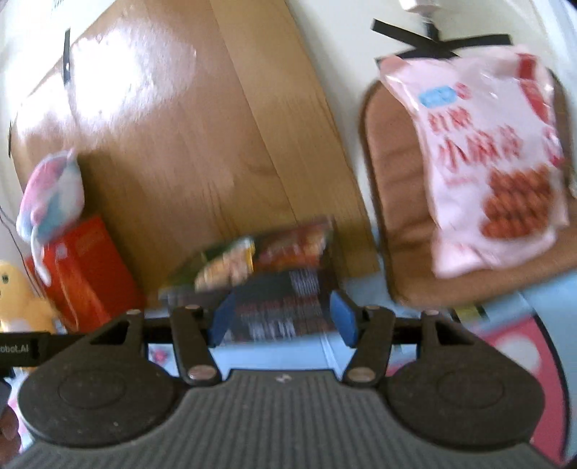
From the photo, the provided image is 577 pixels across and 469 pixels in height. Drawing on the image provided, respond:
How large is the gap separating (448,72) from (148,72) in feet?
1.218

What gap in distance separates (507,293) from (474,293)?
0.036m

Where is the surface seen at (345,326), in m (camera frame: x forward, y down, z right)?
(0.098, 0.036, 0.024)

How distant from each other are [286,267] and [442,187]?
168 mm

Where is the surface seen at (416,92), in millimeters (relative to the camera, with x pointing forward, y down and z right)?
(202, -129, 123)

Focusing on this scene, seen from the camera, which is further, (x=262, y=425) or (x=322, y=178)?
(x=322, y=178)

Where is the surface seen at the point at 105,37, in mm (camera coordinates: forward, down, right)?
(280, -322, -293)

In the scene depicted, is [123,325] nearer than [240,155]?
Yes

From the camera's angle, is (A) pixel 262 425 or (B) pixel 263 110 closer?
(A) pixel 262 425

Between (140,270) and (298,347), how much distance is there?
344mm

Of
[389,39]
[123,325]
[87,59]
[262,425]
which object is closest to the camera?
[262,425]

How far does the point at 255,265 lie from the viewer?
10.66 inches

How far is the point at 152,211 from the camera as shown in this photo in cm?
39.2

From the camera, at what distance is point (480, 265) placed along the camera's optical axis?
226 millimetres

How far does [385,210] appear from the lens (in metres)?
0.320

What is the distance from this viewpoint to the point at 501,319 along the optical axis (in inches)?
6.34

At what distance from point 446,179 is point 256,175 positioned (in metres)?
0.223

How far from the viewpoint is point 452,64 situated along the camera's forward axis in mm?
185

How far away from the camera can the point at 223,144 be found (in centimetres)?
32.3

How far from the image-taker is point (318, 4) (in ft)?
0.793

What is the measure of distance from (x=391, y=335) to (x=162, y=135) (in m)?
0.368

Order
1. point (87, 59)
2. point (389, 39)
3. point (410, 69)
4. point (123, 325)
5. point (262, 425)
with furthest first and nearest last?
point (87, 59) → point (389, 39) → point (410, 69) → point (123, 325) → point (262, 425)

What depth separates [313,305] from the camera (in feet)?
0.777
